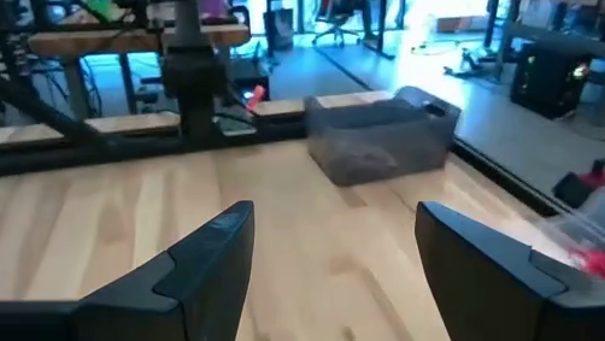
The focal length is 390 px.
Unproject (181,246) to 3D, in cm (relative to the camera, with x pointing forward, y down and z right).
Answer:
(7.5, 1.5, -2.3)

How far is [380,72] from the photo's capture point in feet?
11.207

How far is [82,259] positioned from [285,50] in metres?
3.443

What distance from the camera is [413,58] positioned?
3.802 m

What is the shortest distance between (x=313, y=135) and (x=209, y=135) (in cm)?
16.7

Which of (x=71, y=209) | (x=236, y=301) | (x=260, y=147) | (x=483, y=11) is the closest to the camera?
(x=236, y=301)

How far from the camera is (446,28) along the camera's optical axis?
12.734 feet

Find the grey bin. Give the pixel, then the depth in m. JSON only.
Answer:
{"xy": [380, 142], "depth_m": 0.487}

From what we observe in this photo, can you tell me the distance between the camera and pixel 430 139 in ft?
1.664

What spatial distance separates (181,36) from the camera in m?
0.509

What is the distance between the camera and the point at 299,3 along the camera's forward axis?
3432 millimetres

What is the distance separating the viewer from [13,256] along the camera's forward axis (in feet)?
1.326

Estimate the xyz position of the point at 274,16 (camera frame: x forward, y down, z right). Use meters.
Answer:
(3.352, -1.352, -0.247)

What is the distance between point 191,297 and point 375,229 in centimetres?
39.6

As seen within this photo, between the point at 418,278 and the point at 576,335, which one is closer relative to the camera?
the point at 576,335

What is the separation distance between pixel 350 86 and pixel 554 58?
1.451m

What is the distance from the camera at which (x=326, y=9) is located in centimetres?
346.8

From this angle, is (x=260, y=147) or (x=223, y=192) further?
(x=260, y=147)
